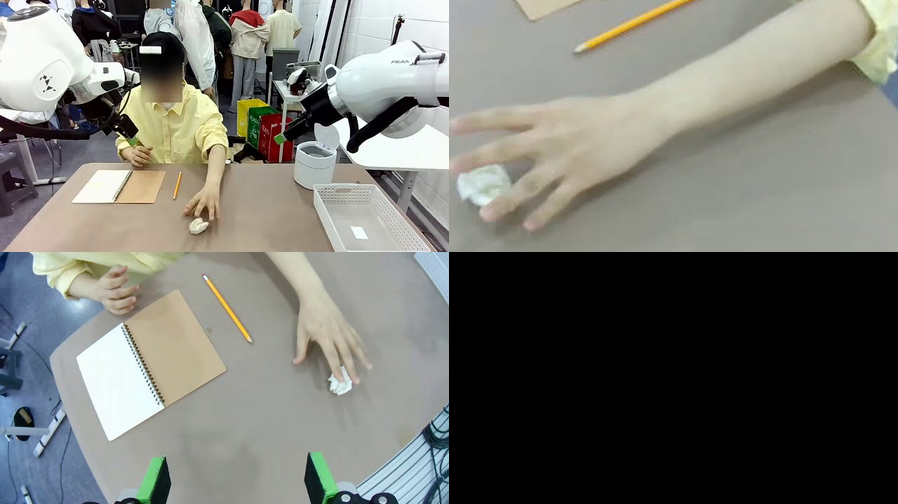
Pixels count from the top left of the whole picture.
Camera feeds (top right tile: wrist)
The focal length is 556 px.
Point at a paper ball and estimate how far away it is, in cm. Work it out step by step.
Pixel: (482, 183)
Edge pixels: (458, 194), (511, 179)
Apparent size = sqrt((511 - 458)**2 + (194 - 179)**2) = 55 px
Physical size ~ 5.0 cm
Distance from the camera = focal length * physical size / apparent size = 556 * 5.0 / 55 = 50.5 cm
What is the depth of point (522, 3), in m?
0.594
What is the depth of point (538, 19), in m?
0.586
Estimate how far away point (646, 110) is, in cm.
45.4
